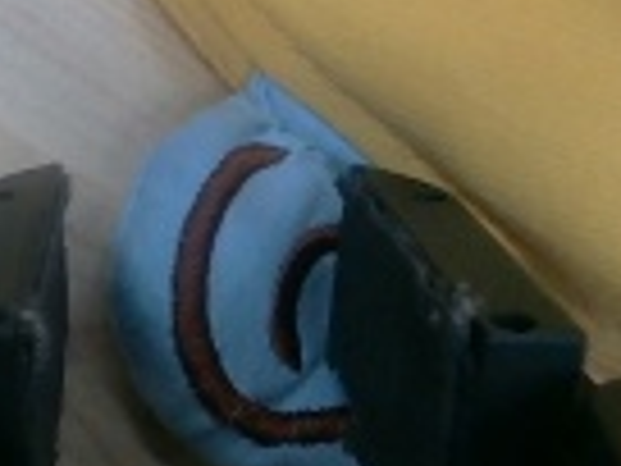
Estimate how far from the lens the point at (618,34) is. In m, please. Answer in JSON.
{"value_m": 0.127}
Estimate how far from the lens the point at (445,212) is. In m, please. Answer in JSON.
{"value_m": 0.093}
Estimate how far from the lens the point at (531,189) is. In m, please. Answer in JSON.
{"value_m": 0.126}
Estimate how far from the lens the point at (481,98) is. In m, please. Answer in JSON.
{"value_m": 0.126}
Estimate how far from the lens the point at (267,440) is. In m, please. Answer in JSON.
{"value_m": 0.105}
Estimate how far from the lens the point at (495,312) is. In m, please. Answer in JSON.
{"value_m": 0.077}
